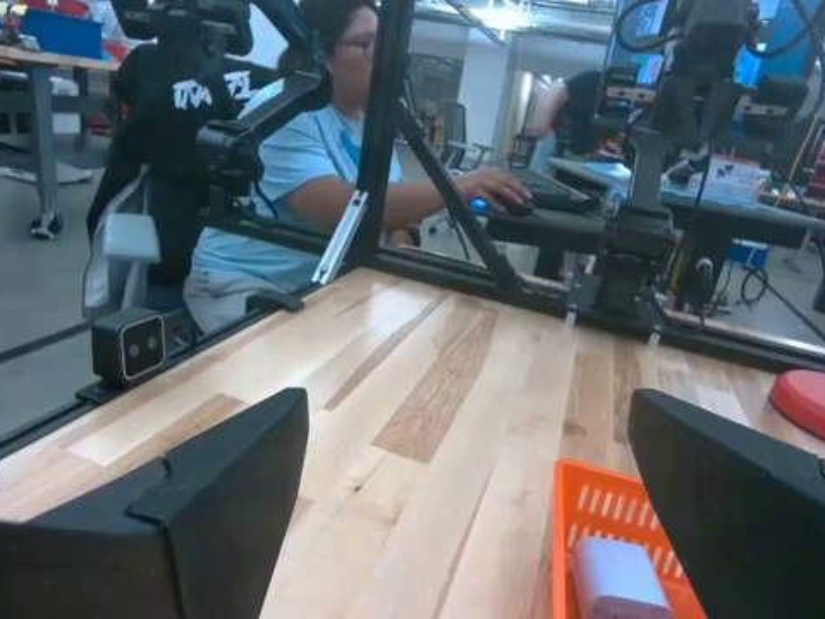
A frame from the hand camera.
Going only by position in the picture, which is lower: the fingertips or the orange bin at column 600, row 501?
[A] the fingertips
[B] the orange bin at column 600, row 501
B
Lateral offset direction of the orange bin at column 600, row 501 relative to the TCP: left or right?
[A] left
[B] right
B
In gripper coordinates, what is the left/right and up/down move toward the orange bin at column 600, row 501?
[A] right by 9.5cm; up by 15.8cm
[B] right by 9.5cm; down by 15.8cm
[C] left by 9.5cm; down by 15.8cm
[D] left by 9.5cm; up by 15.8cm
B
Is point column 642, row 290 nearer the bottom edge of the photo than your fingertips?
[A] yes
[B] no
B
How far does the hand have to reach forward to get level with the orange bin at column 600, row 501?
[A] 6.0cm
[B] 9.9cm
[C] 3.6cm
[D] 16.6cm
D
